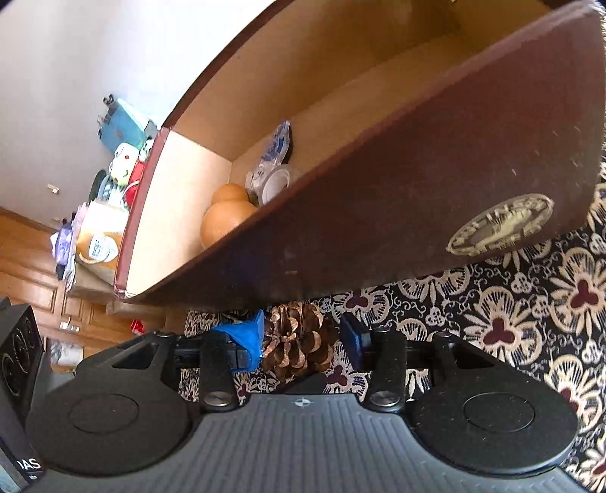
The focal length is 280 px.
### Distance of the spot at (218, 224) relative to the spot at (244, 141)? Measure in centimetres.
14.8 cm

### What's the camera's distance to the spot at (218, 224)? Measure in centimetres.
20.8 cm

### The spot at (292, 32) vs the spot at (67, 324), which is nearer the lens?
The spot at (292, 32)

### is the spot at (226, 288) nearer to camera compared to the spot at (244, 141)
Yes

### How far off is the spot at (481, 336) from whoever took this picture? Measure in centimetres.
11.0 cm

